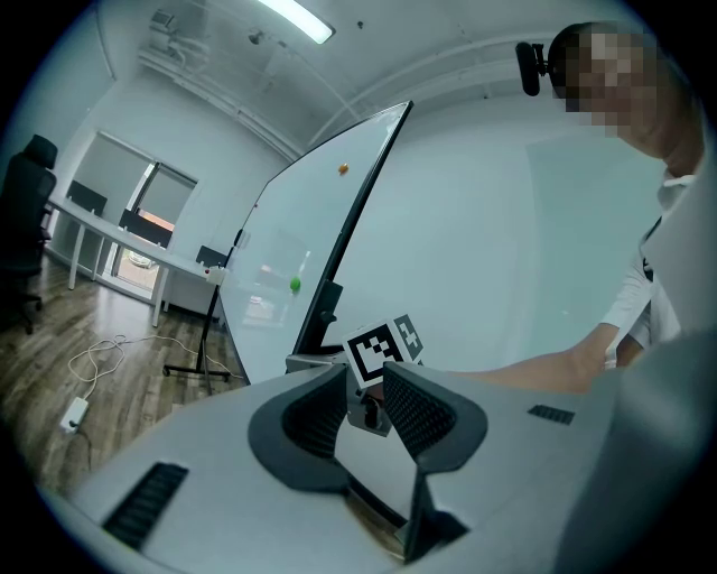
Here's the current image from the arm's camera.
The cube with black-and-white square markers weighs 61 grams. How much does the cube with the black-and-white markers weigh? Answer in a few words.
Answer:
61 grams
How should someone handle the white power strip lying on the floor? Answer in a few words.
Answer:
Keep it dry and unplug before moving.
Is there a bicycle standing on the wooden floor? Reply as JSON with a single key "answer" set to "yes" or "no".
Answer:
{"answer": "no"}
Depth of the small green magnet at (x=295, y=285) from the viewer, in inches?
Answer:
12.9 inches
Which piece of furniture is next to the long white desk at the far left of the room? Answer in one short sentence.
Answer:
A black office chair is next to the desk.
Work out how far pixel (x=431, y=158) is from the camera's viewpoint. (Unit: inches)
Answer:
46.6 inches
